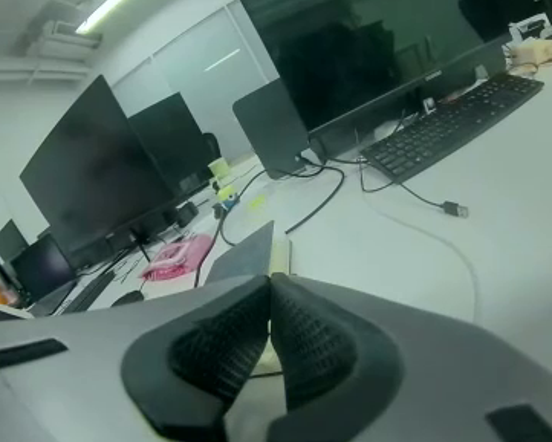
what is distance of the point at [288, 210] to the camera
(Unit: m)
0.487 m.
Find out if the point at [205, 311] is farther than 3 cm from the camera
Yes.
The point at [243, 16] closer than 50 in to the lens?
No.
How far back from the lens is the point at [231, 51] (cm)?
252.7 cm.
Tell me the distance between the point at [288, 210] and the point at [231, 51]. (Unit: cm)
308.0 cm.
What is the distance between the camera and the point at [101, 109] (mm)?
433 mm.
